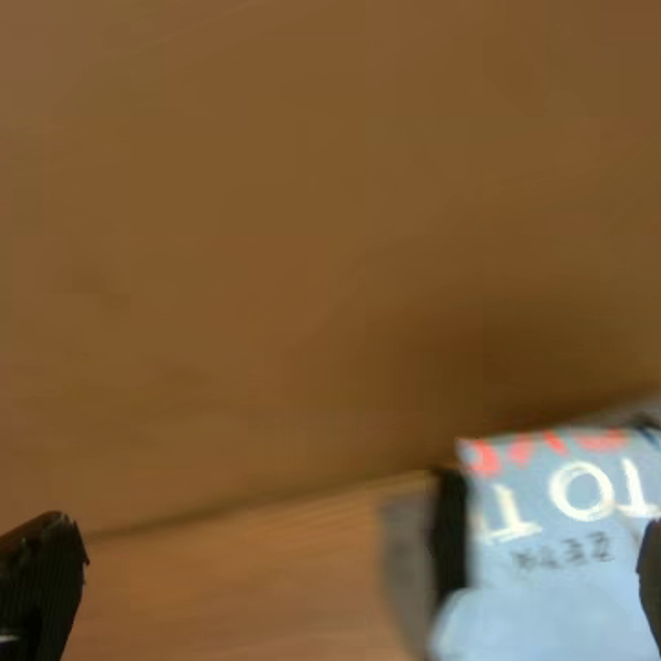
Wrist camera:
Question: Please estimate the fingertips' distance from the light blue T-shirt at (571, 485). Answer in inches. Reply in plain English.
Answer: Distance is 13.3 inches.

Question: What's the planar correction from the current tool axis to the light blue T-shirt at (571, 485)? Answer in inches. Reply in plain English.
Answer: You'd move 5.5 inches to the right and 7.4 inches down.

